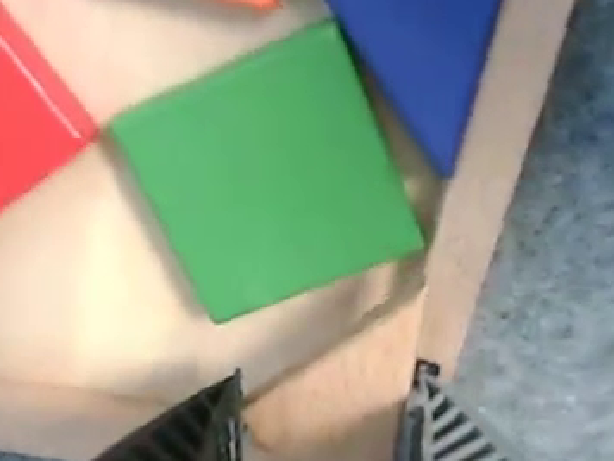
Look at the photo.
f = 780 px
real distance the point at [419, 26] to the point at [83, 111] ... 2 in.
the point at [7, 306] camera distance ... 5 in.
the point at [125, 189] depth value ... 5 in.
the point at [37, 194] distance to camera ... 5 in.
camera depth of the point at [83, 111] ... 5 in.
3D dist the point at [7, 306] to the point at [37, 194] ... 1 in.
